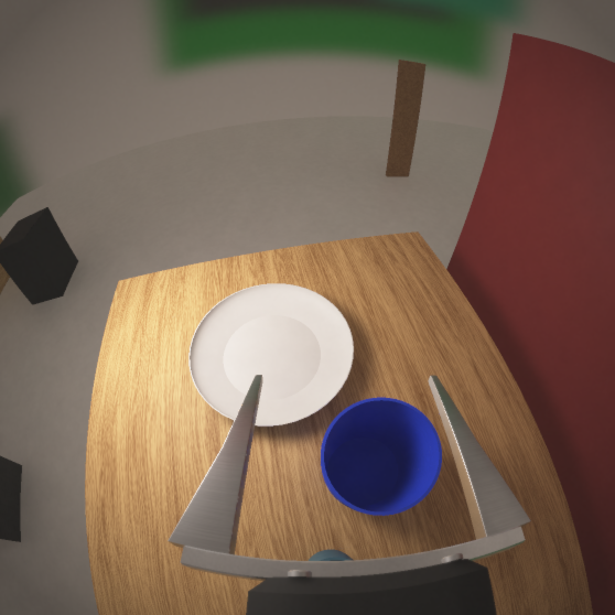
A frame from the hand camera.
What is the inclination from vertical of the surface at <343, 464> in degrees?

90 degrees

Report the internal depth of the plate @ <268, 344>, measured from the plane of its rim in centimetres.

3 cm

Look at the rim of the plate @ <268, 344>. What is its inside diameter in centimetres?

28 cm

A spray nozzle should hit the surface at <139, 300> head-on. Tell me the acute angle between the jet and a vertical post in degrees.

0 degrees

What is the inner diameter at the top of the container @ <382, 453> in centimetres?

12 cm

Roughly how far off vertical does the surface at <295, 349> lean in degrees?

90 degrees

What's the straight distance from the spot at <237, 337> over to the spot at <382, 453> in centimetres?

32 cm

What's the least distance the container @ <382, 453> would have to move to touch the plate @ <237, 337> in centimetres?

5 cm

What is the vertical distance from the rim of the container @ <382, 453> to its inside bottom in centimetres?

14 cm

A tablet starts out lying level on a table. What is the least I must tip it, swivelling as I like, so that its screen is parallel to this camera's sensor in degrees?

40 degrees

